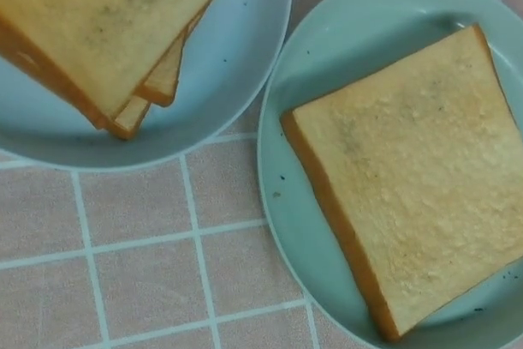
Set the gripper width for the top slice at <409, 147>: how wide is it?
Around 107 millimetres, I'd say.
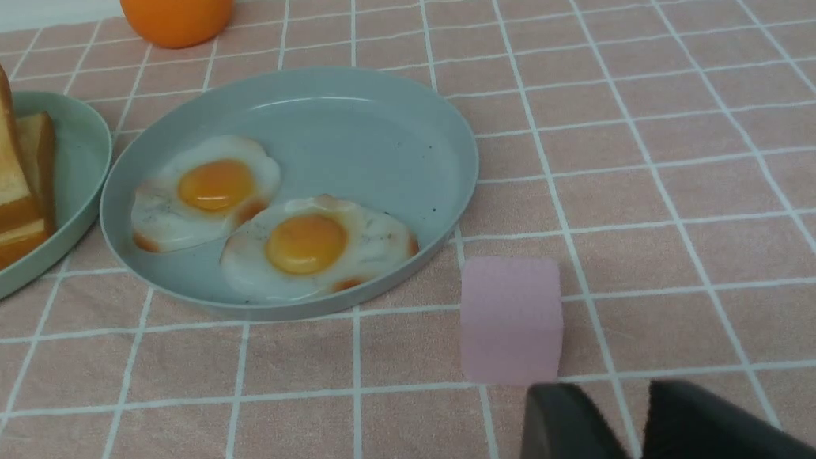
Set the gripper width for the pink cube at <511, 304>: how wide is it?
Around 35 millimetres, I'd say.
